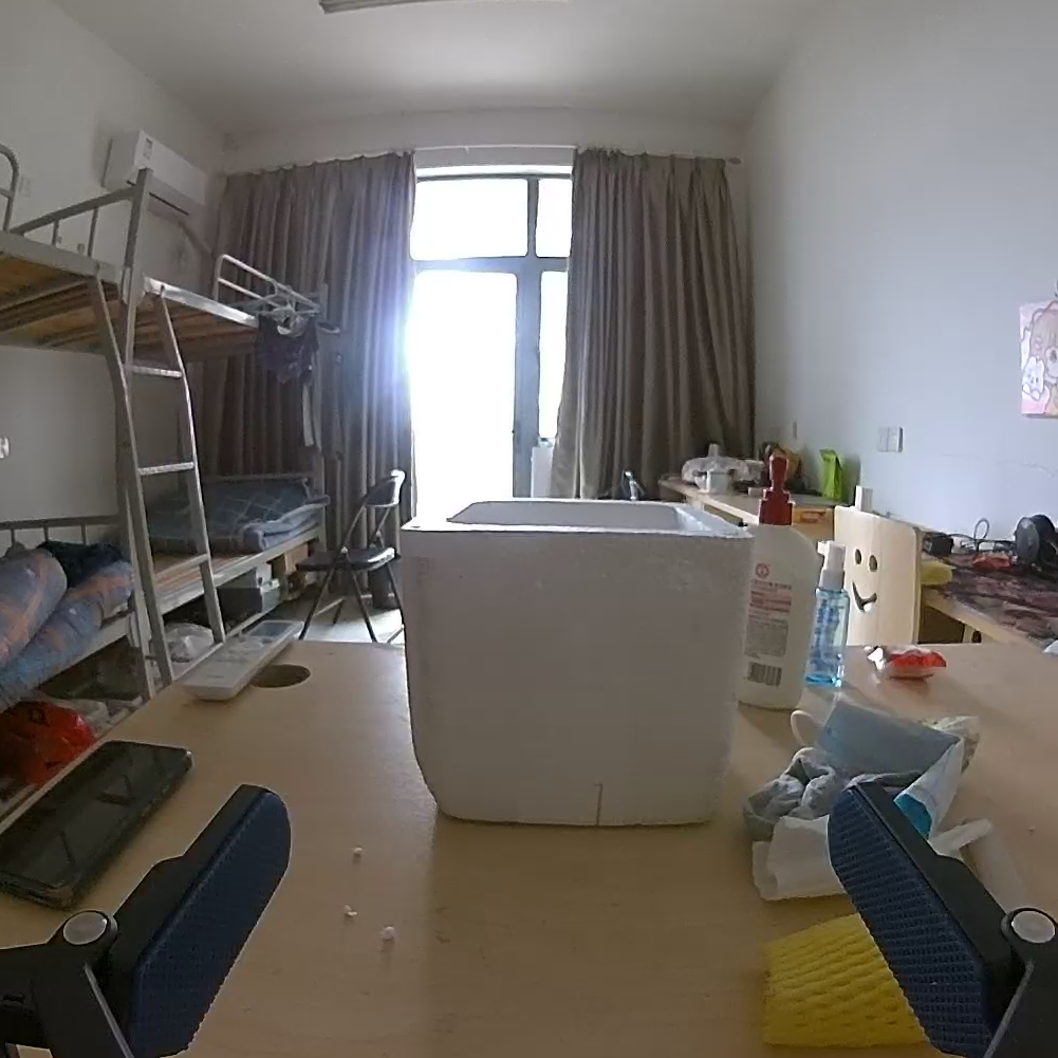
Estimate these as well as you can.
Measured across, the white foam box comes to 16.4cm.
The distance from the white remote located at 226,671 to the black phone located at 86,819 is 22.7cm.
Looking at the white foam box and the white remote, the one further back is the white remote.
